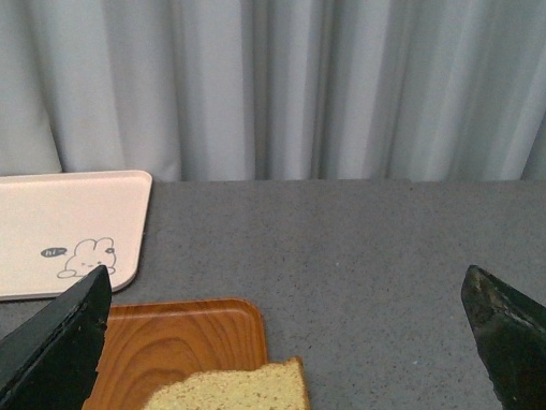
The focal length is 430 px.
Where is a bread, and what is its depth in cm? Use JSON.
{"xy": [265, 399], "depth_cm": 34.5}
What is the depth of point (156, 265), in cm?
53.0
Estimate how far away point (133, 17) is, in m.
0.572
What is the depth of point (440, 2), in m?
0.604
